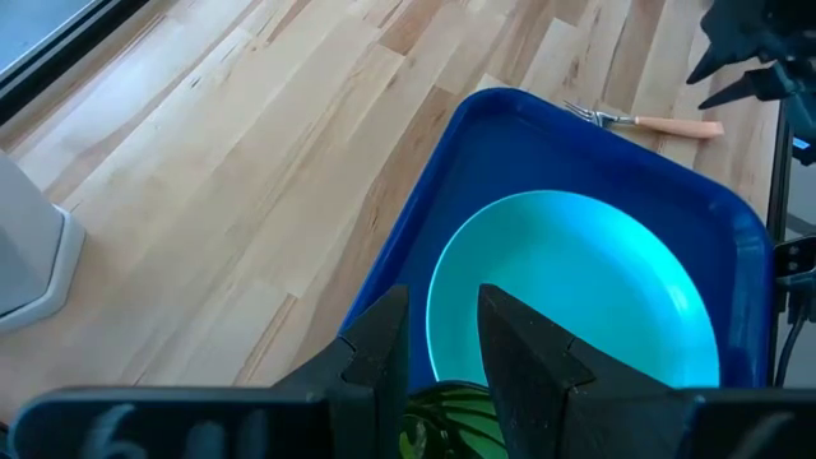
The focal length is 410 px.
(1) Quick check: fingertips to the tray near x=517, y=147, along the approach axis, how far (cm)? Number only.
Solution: 36.2
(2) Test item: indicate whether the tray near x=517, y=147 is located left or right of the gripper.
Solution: right
